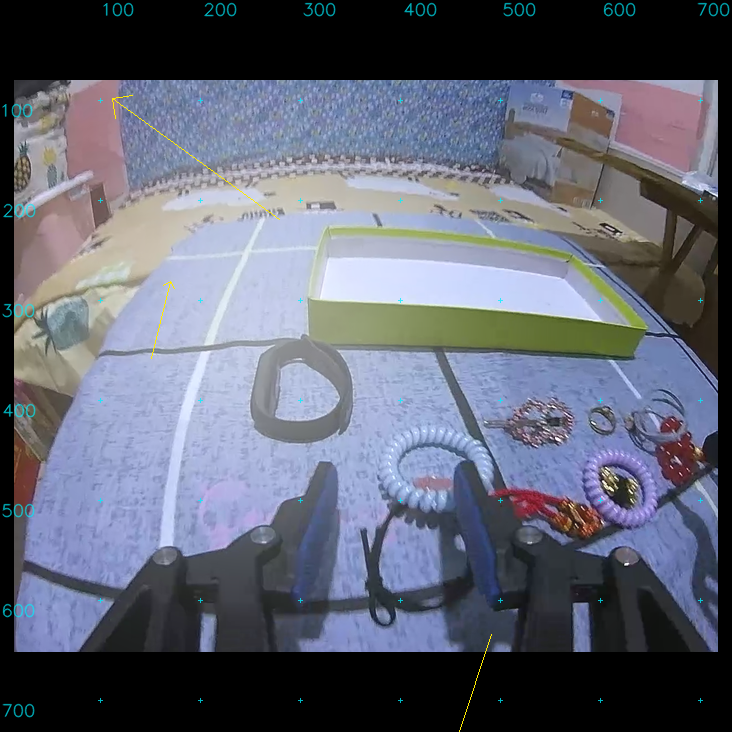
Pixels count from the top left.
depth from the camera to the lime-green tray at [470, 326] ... 21.3 cm
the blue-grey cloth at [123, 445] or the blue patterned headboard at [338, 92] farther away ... The blue patterned headboard
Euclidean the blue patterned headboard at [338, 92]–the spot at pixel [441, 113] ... 45.4 cm
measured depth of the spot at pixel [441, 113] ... 115.3 cm
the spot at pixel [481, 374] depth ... 20.7 cm
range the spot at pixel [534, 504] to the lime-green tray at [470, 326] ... 12.1 cm
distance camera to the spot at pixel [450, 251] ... 33.0 cm
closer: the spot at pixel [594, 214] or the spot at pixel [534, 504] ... The spot at pixel [534, 504]
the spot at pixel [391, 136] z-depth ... 120.6 cm
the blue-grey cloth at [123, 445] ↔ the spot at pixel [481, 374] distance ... 21.9 cm
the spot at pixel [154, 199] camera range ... 86.0 cm
